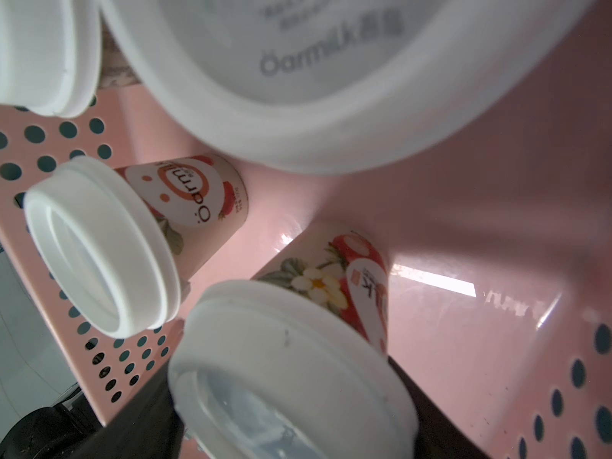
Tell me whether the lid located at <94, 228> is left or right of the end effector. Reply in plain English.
Looks like left.
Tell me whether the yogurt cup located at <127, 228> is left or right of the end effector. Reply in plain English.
Looks like left.
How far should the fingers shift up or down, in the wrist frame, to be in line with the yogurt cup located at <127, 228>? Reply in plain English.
You need 48 mm up.
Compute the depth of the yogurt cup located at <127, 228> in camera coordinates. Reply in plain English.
86 mm or so.
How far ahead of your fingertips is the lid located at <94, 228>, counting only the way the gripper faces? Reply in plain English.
Looks like 11 mm.
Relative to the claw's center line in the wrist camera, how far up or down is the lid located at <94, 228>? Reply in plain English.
It's 50 mm up.
